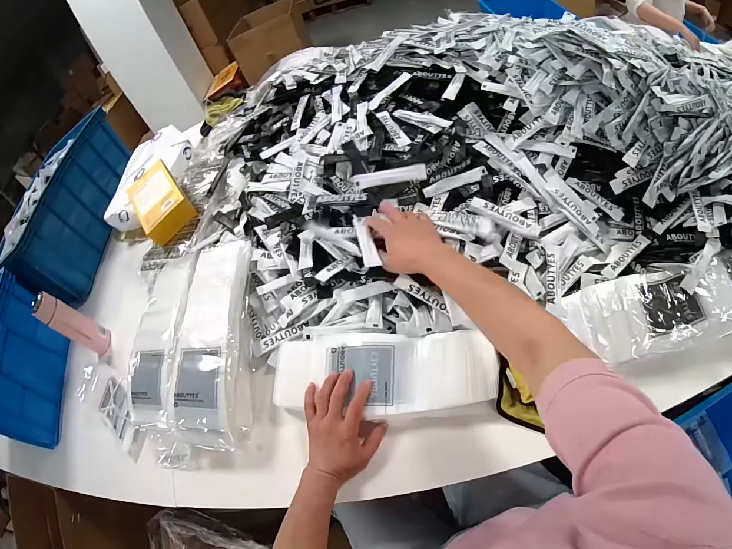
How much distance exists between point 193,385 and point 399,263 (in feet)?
1.212

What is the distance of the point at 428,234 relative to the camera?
0.501m

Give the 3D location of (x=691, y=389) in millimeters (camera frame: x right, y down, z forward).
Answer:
(475, 168, 349)

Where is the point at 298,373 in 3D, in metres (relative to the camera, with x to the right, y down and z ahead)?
(-0.102, 0.144, 0.518)

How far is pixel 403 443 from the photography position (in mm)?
464

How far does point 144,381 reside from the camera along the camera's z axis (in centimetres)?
53.4

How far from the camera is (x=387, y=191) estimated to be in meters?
0.613

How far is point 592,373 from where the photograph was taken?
0.767 ft

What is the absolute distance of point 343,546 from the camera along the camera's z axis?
0.663 metres

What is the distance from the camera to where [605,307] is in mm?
424

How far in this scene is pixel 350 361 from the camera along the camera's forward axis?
507 mm

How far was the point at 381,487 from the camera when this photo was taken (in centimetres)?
42.8

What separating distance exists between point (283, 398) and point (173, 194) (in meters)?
0.532

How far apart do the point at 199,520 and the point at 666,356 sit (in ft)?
2.999

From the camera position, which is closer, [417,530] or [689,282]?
[689,282]

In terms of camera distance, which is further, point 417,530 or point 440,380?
point 417,530

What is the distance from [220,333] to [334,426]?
234 millimetres

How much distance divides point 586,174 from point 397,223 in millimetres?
374

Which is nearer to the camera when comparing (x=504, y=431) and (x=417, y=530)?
(x=504, y=431)

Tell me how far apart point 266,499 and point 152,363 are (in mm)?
300

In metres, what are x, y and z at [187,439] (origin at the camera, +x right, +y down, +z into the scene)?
(-0.292, 0.250, 0.478)
